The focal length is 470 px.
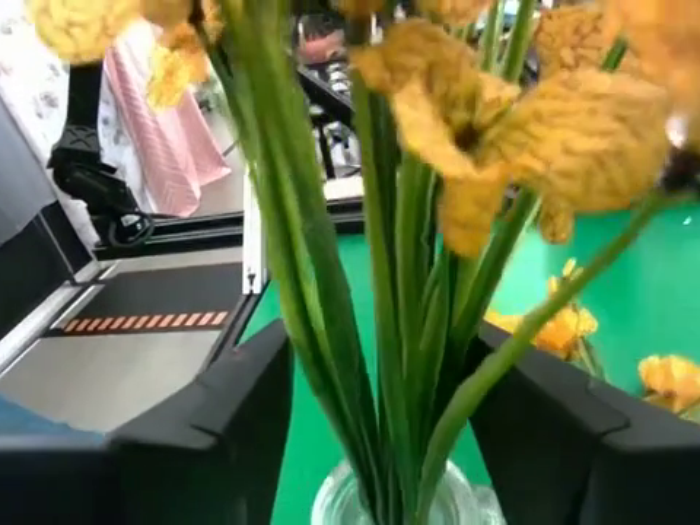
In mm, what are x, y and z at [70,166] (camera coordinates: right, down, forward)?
(-342, -117, 558)

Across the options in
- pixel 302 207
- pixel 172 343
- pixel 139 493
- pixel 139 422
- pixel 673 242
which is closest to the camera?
pixel 139 493

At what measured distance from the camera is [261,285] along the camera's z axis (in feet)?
1.592

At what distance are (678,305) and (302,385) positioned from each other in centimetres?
28.1

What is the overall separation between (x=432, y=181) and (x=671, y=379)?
25.5 cm

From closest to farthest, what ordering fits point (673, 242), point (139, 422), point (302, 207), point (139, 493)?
point (139, 493) → point (139, 422) → point (302, 207) → point (673, 242)

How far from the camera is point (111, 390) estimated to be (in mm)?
1627

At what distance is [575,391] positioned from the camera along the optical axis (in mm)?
71

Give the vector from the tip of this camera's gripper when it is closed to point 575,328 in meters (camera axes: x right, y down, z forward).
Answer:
(0.121, 0.019, 0.161)

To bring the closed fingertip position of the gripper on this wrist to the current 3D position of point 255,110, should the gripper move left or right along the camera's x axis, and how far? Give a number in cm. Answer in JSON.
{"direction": "left", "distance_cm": 2.0}

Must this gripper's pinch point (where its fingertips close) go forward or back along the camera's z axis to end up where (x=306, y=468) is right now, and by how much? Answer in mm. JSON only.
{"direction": "forward", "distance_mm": 184}

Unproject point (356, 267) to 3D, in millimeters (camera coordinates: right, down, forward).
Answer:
(6, 5, 486)

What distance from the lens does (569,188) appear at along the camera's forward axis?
0.064 meters

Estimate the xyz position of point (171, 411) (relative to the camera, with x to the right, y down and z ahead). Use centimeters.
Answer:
(-2.4, 2.0, 6.3)

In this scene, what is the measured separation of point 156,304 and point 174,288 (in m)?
0.120

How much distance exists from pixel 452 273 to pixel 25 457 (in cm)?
6.7

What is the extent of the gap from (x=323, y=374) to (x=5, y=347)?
8.015 feet

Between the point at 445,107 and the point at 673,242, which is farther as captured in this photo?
the point at 673,242

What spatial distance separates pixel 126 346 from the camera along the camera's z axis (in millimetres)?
1839

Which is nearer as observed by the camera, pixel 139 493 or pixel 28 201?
pixel 139 493

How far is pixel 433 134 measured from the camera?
0.069 m

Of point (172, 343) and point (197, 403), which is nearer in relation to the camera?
point (197, 403)

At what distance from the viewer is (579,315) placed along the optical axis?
27.6 centimetres

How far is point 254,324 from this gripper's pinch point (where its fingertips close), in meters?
0.343

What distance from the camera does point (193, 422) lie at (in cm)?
6.0

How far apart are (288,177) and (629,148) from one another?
0.051m

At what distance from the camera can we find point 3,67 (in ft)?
6.574
